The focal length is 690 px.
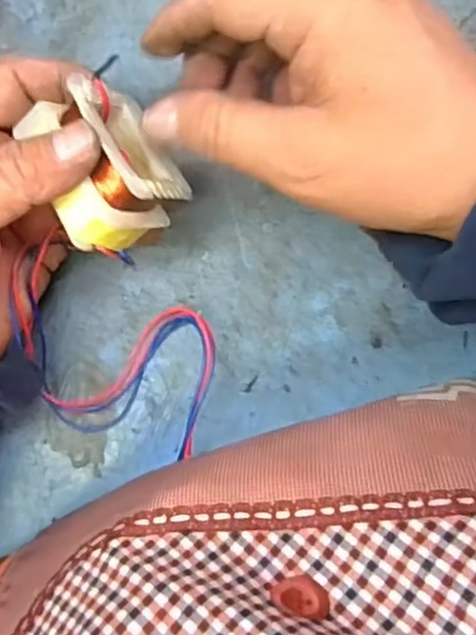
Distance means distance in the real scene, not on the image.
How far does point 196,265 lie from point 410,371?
111mm

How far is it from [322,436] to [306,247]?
0.102m

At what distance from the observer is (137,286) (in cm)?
33.8

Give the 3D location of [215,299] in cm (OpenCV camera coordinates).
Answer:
(-1.2, -0.9, 33.4)

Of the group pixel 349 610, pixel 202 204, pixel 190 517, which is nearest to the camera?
pixel 349 610

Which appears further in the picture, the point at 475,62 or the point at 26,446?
the point at 26,446

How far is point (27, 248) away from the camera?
294 mm

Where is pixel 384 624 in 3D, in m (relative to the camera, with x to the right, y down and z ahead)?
(0.041, 0.086, 0.211)

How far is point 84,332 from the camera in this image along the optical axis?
0.342 m

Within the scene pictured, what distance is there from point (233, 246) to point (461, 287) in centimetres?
13.6

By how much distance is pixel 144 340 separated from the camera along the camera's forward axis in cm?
33.8

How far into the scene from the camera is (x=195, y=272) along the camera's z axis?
13.12 inches

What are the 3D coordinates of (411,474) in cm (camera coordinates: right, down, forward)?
(5.5, 4.9, 23.3)

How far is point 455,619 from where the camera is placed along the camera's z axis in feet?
0.675

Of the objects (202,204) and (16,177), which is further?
(202,204)

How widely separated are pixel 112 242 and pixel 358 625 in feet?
0.498

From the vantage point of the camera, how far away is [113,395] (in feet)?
1.127

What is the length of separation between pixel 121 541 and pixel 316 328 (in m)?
0.138

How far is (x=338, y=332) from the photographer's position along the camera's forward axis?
0.330 meters

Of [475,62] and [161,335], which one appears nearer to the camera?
[475,62]

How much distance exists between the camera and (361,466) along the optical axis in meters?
0.241

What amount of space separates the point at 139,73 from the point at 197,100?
0.101 meters

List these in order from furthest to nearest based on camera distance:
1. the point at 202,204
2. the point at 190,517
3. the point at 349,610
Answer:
the point at 202,204 → the point at 190,517 → the point at 349,610
